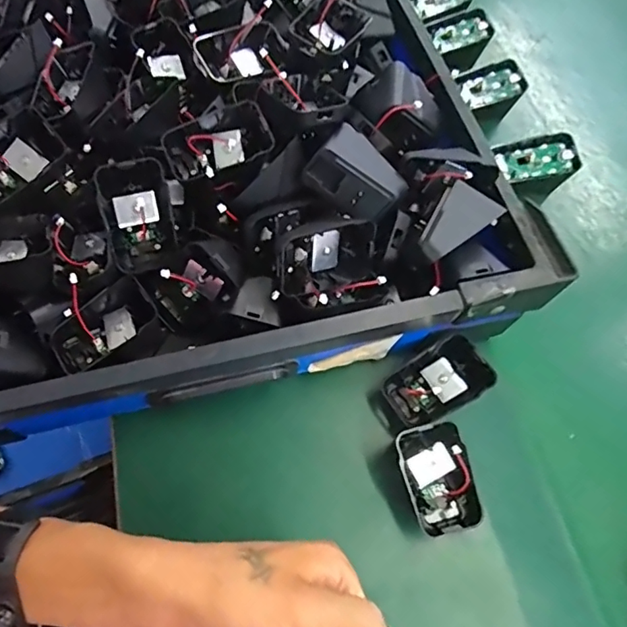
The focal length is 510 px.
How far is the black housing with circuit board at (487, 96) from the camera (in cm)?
49.1
